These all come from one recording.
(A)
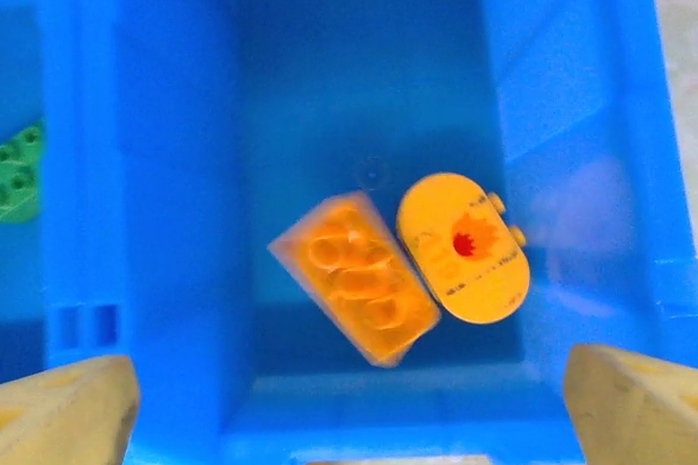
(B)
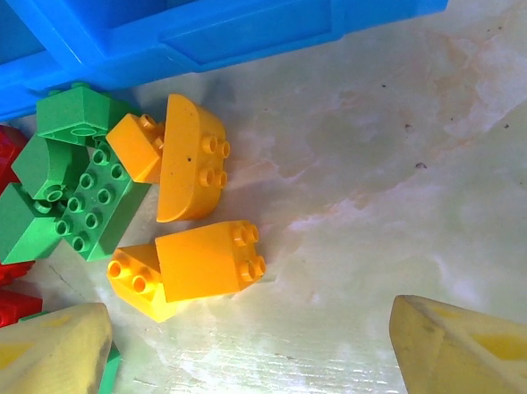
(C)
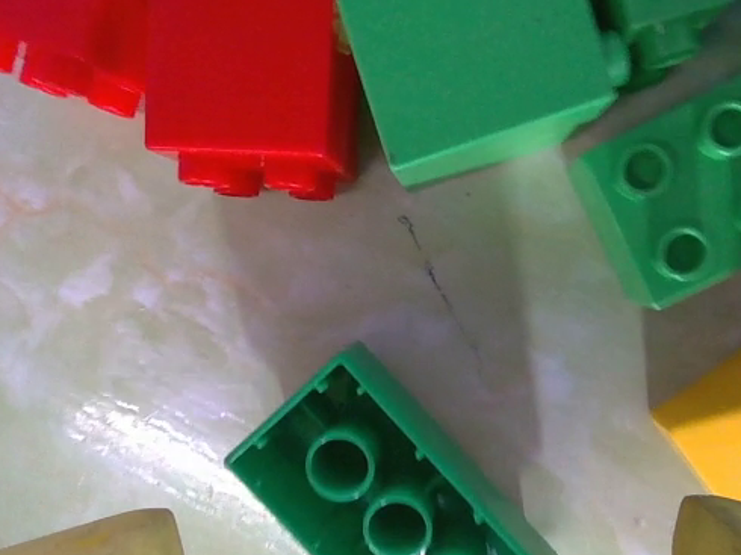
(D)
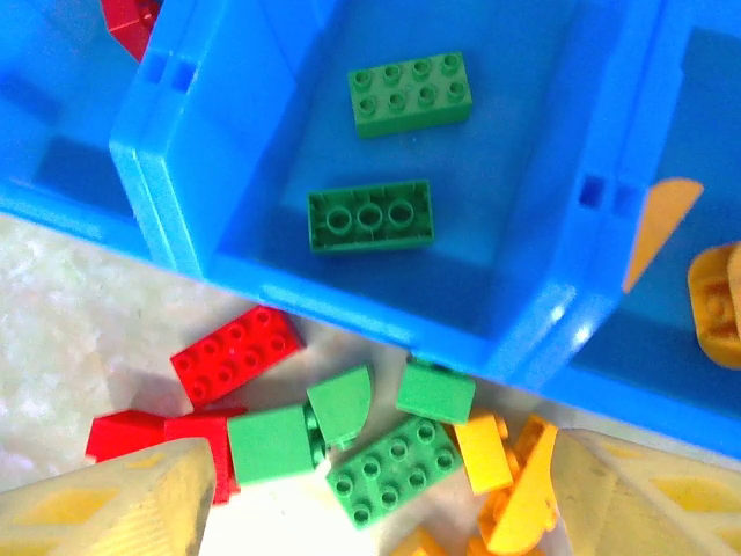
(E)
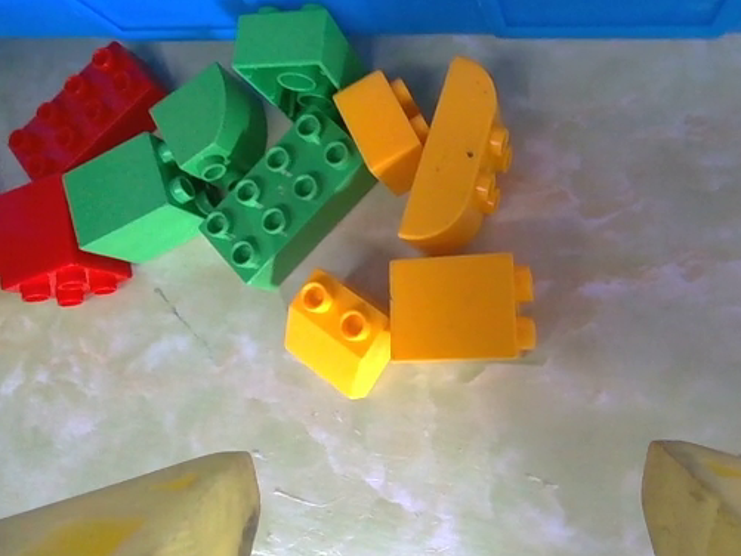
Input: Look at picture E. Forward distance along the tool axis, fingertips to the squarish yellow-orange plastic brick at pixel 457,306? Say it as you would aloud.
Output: three inches
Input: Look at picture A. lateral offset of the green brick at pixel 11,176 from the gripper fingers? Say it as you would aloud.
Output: left six inches
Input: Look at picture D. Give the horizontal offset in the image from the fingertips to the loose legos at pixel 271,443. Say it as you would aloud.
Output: left two inches
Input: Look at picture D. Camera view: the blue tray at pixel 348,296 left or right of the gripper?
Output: left
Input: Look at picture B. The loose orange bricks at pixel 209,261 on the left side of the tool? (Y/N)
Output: Y
